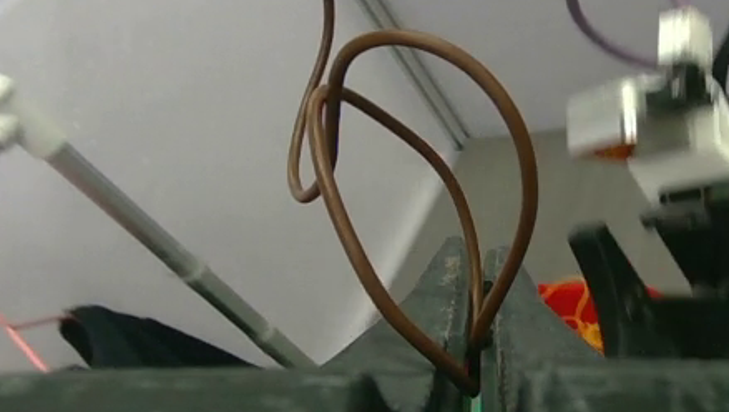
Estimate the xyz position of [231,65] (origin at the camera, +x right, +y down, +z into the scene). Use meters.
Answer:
(-0.163, -0.178, 0.934)

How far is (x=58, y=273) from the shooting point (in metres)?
0.785

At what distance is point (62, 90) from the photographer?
797mm

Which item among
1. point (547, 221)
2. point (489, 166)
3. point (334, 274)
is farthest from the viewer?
point (489, 166)

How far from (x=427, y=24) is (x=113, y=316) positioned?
2.032 ft

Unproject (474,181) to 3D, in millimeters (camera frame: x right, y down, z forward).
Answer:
(175, -38, 1118)

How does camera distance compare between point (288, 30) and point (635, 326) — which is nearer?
point (635, 326)

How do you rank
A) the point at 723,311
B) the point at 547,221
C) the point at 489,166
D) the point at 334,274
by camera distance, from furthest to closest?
the point at 489,166
the point at 334,274
the point at 547,221
the point at 723,311

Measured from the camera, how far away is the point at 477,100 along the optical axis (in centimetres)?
115.7

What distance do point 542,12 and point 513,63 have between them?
0.363ft

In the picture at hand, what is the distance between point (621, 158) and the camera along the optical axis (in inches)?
11.20

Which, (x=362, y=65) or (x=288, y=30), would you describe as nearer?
(x=288, y=30)

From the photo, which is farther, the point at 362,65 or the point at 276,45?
the point at 362,65

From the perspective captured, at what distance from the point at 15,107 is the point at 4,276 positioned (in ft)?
0.957

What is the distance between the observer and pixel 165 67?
34.38 inches

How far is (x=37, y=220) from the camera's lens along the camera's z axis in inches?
30.42

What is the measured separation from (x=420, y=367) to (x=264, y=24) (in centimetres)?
93.5

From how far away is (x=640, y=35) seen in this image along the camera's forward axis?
0.913m

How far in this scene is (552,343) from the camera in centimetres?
8.8

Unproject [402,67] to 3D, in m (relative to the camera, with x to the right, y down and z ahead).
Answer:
(0.064, -0.223, 1.149)

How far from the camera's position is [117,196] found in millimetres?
578

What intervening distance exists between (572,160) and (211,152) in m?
0.496

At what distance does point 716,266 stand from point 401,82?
0.887 meters
